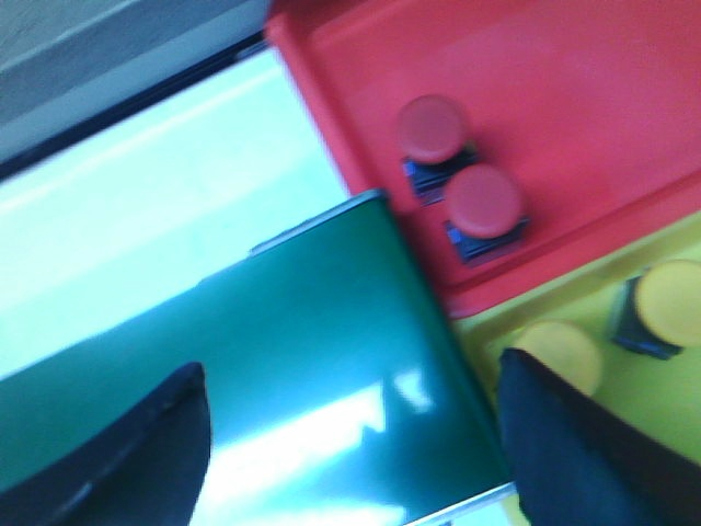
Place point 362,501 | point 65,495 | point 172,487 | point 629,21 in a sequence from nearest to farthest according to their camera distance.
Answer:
point 65,495 → point 172,487 → point 362,501 → point 629,21

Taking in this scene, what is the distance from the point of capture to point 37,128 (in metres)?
0.384

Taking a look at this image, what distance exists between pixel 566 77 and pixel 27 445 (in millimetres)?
372

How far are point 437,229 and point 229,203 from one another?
0.472 feet

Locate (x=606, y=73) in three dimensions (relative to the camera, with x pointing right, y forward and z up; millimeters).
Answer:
(156, 336, 110)

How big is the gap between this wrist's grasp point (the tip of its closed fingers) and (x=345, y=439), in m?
0.142

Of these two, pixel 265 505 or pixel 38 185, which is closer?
pixel 265 505

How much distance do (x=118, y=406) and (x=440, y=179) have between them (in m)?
0.207

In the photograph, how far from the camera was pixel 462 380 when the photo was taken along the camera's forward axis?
0.804 ft

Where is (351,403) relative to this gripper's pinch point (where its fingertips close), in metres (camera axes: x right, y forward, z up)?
(-0.002, 0.134, -0.039)

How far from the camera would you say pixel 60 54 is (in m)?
0.318

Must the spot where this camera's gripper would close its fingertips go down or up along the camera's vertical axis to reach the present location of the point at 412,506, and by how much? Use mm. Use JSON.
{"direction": "down", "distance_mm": 79}

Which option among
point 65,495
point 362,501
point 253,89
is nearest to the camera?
point 65,495

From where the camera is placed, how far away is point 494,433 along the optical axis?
0.776 ft

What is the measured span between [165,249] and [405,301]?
19.2 centimetres

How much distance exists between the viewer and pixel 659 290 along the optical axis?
229mm

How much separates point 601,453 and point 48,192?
16.63 inches

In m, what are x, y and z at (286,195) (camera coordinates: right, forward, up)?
(-0.046, 0.362, 0.038)

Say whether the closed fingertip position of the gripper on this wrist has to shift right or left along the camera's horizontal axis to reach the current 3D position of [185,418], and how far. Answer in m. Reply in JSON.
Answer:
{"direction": "left", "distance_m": 0.032}

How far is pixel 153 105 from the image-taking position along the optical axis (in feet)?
1.318

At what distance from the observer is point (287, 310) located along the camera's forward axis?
0.268 m

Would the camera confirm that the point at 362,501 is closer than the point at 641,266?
Yes

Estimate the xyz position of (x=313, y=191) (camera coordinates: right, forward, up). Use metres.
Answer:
(-0.027, 0.359, 0.040)

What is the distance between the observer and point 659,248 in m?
0.289

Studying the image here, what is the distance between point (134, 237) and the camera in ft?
1.237

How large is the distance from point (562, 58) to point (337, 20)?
152 mm

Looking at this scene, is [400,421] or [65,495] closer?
[65,495]
